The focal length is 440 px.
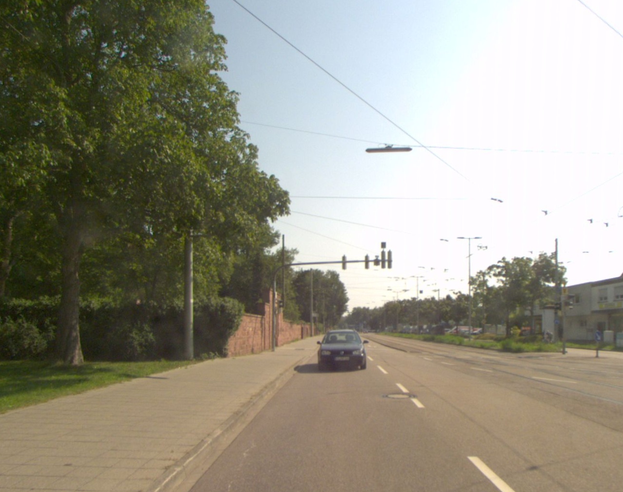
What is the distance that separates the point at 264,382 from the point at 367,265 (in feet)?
52.0

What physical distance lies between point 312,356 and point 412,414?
16868 mm

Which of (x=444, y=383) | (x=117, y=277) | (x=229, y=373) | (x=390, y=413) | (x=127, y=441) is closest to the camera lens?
(x=127, y=441)

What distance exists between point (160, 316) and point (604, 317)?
169 feet

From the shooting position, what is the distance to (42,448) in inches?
213

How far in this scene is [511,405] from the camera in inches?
324

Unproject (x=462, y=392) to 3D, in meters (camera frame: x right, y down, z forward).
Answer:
(3.59, 3.44, 9.80)

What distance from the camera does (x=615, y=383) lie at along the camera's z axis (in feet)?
36.9

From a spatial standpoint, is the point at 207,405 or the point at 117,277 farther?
the point at 117,277

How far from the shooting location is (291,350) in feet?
92.9

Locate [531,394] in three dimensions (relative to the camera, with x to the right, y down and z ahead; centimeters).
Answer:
(517, 343, 956)

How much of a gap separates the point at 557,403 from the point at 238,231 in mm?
8781

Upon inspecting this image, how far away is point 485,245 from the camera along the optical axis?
20703 millimetres

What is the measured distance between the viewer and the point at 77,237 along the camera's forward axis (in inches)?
592

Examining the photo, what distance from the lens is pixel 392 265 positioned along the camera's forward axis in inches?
1061

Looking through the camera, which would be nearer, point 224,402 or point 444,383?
point 224,402

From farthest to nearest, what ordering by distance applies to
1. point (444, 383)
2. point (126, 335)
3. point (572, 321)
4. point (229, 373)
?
point (572, 321), point (126, 335), point (229, 373), point (444, 383)

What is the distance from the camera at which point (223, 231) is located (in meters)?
12.6

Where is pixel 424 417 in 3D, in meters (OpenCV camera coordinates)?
(1.97, 2.95, 7.16)

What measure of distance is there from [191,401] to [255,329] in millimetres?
14980

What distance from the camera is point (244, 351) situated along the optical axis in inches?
829

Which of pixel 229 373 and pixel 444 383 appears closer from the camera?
pixel 444 383

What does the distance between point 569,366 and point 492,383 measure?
287 inches
